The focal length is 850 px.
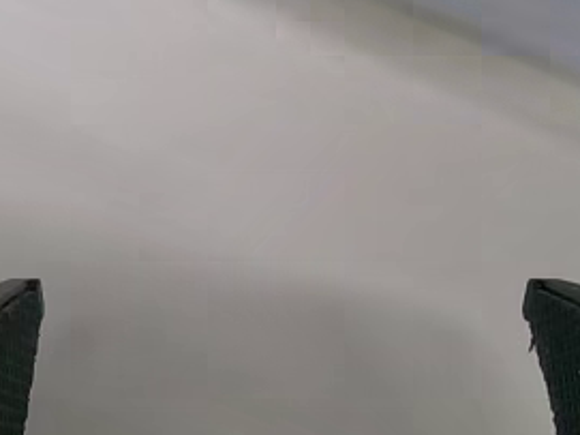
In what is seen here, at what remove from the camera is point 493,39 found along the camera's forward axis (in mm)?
191

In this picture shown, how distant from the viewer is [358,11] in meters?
0.20

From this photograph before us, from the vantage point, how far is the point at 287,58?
185mm

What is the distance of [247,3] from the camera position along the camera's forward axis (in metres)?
0.20

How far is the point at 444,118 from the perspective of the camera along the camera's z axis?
0.573ft

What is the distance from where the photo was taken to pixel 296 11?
7.68 inches

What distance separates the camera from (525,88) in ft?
0.60

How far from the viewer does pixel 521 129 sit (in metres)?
0.17

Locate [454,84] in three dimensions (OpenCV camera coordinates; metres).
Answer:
(0.034, -0.028, 0.181)

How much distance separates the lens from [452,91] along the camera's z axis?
18.0 cm
